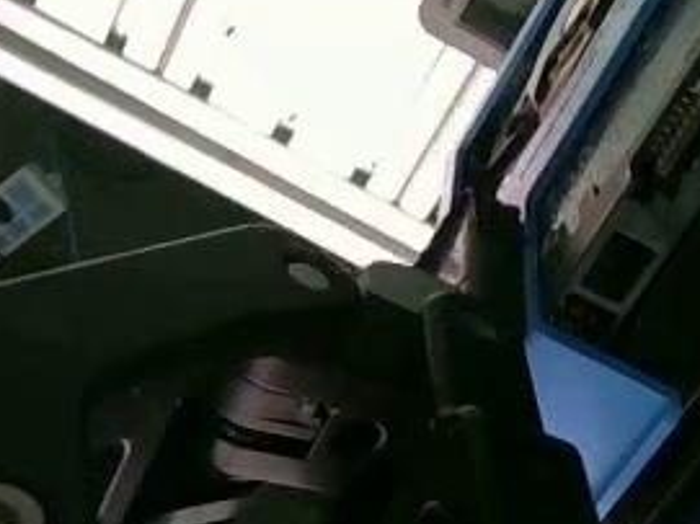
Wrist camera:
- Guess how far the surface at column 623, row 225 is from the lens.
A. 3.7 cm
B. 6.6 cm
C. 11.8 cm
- C
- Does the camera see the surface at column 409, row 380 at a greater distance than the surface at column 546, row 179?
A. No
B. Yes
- A
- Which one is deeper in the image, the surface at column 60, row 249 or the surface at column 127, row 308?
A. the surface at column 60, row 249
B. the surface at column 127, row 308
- A
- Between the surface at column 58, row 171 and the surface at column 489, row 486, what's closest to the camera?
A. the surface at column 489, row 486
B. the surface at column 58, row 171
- A
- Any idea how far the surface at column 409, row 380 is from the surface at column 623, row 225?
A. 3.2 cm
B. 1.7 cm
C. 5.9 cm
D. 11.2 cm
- A
